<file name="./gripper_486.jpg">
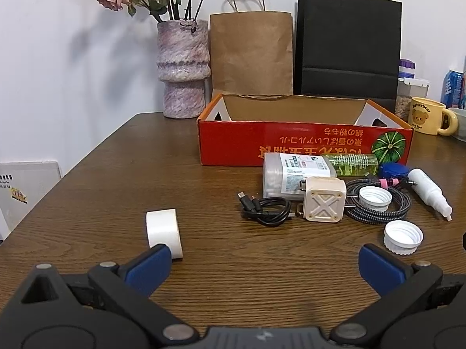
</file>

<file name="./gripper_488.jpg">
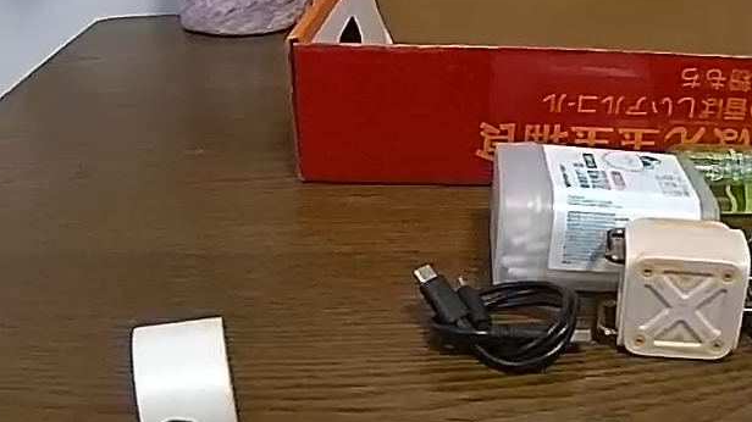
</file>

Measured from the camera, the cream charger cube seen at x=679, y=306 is 30.5 cm away.
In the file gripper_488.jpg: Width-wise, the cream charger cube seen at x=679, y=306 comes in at 4.4 cm.
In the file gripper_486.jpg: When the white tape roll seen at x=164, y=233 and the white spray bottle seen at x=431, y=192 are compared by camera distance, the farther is the white spray bottle.
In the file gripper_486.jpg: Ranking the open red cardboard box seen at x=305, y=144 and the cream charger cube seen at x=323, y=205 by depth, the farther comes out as the open red cardboard box.
